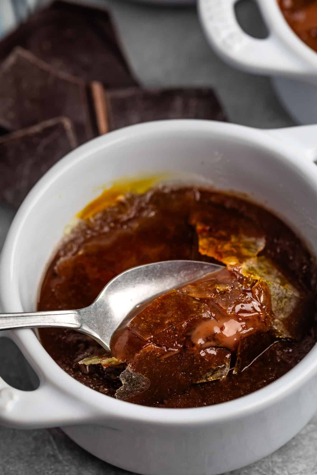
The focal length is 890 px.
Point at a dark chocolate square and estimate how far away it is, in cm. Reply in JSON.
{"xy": [160, 106], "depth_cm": 37.8}
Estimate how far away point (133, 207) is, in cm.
31.6
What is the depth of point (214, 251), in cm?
29.7
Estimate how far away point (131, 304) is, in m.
0.283
